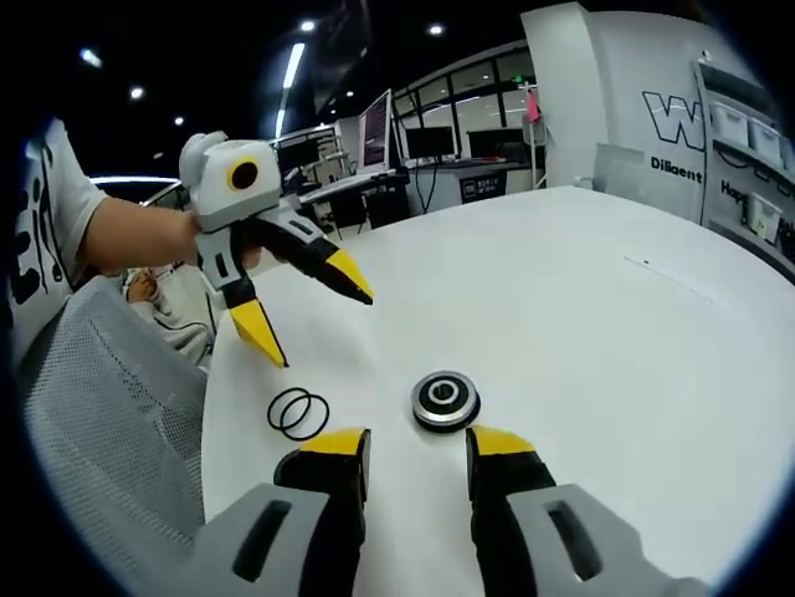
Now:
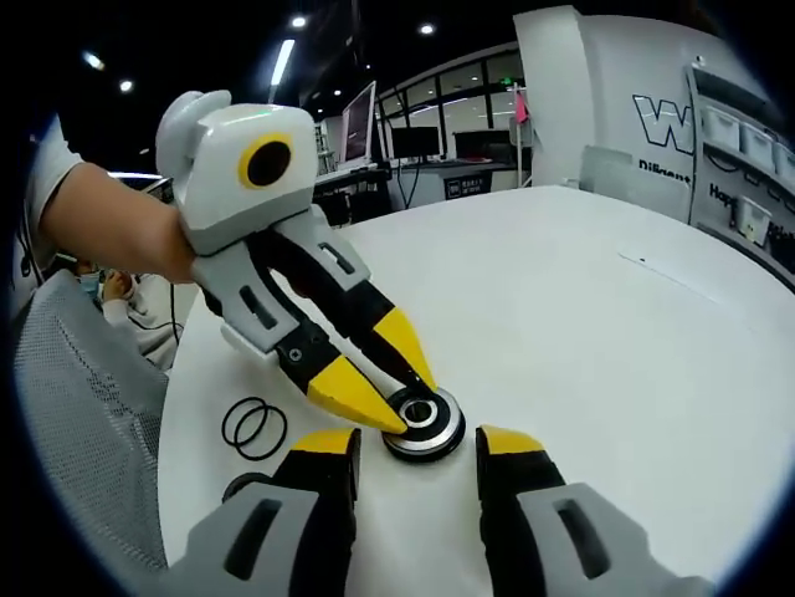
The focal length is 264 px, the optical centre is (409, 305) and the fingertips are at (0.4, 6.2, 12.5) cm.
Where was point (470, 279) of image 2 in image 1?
[483, 283]
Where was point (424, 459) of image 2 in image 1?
[446, 430]
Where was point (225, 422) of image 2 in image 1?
[270, 409]
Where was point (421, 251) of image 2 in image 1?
[440, 257]
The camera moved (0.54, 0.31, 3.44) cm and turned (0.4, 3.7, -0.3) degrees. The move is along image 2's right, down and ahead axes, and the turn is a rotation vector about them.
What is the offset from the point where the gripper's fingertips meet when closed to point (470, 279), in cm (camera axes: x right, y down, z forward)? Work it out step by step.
In image 1: (483, 283)
Lens distortion: small
Without the rotation = (483, 283) rotated by (-0.4, -3.7, 0.3) degrees = (465, 286)
Shift in y = 286 − 279 = 7 px, too small to triangulate
Estimated depth ≈ 27.3 cm
Right of the camera = (x − centre x) × depth ÷ focal length = (470 − 409) × 27.3 ÷ 264 = 6.3 cm
Down from the camera = (y − centre y) × depth ÷ focal length = (279 − 305) × 27.3 ÷ 264 = -2.7 cm
Offset = (right, down, depth) − fingertips = (6.3, -2.7, 27.3) − (0.4, 6.2, 12.5) = (5.9, -8.9, 14.8) cm
Between the fingers? no
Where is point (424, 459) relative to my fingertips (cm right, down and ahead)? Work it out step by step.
In image 1: (446, 430)
Lens distortion: too large to triangulate
Estimated depth ≈ 11.4 cm
Right of the camera ≈ 0.7 cm
Down from the camera ≈ 7.6 cm
Offset = (right, down, depth) − fingertips = (0.7, 7.6, 11.4) − (0.4, 6.2, 12.5) = (0.3, 1.4, -1.1) cm
Between the fingers? maybe
